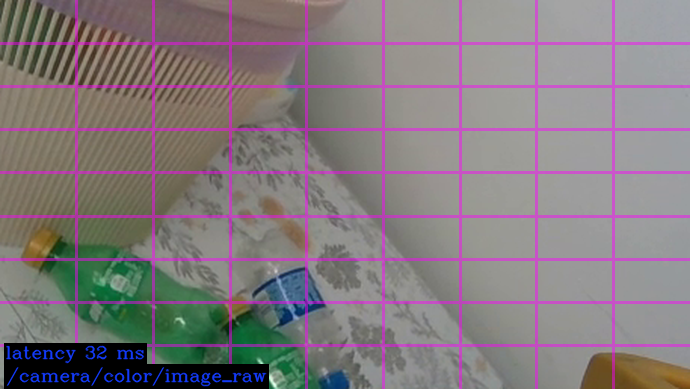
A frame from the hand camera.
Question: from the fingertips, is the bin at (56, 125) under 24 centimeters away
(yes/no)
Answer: No

